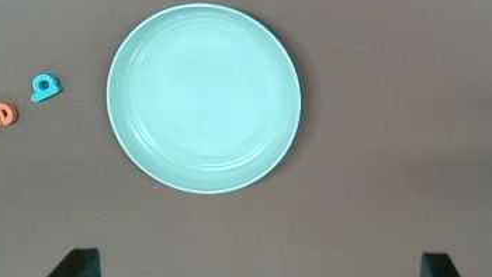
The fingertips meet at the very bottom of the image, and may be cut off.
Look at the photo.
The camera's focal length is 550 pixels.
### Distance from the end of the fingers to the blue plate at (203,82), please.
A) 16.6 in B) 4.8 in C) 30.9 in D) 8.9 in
A) 16.6 in

